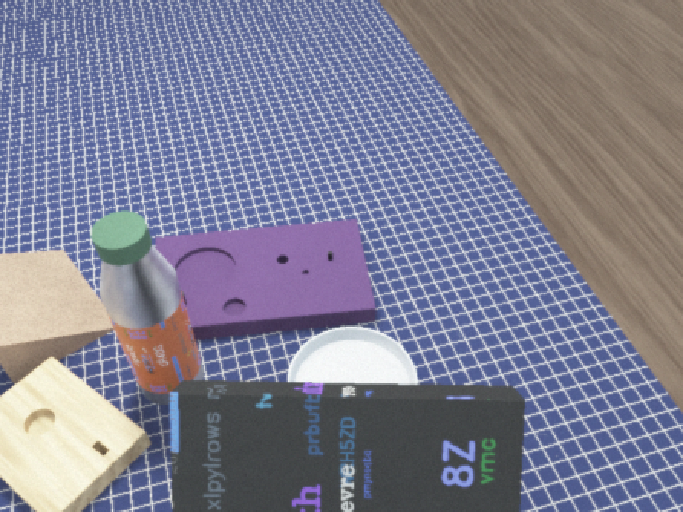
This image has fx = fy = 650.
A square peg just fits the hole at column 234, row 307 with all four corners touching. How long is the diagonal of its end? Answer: 0.7 in
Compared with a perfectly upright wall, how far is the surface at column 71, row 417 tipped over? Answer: 90°
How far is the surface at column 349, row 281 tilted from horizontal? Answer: 0°
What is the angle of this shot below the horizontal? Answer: 46°
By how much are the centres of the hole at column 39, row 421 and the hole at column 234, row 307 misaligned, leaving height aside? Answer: 6.0 in
